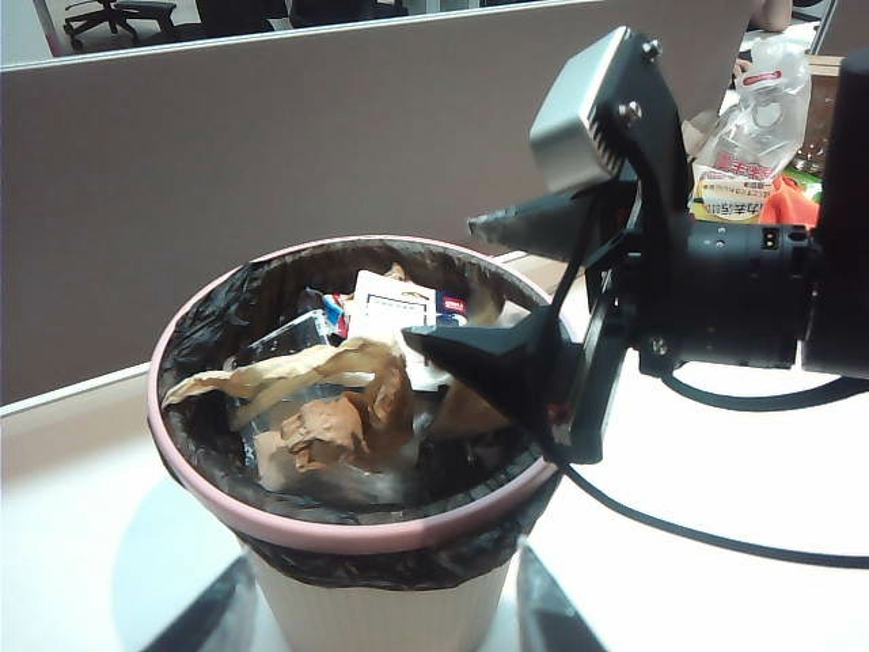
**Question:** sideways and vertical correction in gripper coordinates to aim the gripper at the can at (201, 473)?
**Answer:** left 10.8 cm, down 12.4 cm

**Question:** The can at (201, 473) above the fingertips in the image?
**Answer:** yes

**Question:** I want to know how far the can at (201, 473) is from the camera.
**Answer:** 29.4 cm

